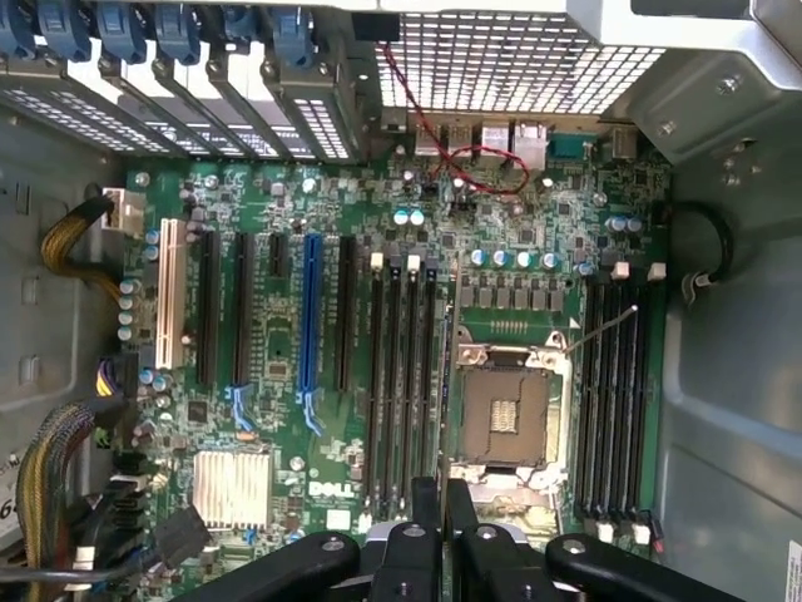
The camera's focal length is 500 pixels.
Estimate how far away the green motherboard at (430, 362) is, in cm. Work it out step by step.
Actual size: about 30.6 cm
Opposite edges: (141, 380), (660, 348)
Size in the image = sqrt((660 - 141)^2 + (380 - 348)^2) = 520 px
Distance = focal length * actual size / size in the image = 500 * 30.6 / 520 = 29.4 cm
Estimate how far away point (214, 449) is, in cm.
29.7
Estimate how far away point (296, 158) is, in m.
0.29
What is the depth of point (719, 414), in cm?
23.9
